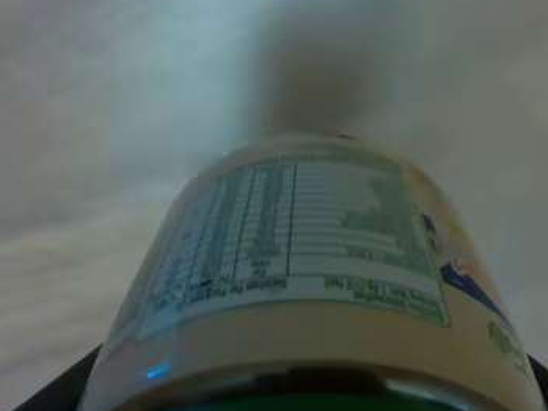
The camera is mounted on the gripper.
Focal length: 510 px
From the viewpoint of this photo, the green-lidded bottle at (x=316, y=278) is 6.6 cm away.
From point (x=344, y=52) to the green-lidded bottle at (x=316, y=278) it is 21.6 cm.
Depth-wise, of point (x=511, y=356) and point (x=344, y=52), the nearer is point (x=511, y=356).
In this image, the depth of point (x=60, y=264) is roughly 30.8 cm.
Point (x=60, y=264) lies at a distance from point (x=511, y=356) of about 28.6 cm.
Point (x=157, y=192) and point (x=478, y=171) sit about 18.1 cm from each other.
